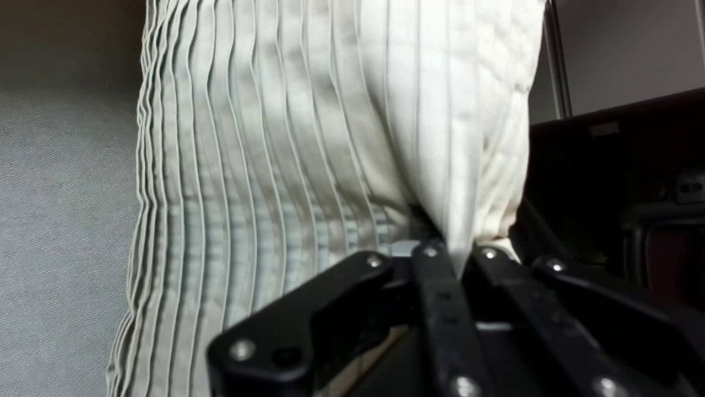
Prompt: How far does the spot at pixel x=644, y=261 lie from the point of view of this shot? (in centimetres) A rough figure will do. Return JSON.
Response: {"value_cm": 109}

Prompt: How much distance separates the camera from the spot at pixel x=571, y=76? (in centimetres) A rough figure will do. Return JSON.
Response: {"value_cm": 102}

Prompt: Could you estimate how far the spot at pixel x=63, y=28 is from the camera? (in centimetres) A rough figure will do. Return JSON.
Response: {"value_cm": 31}

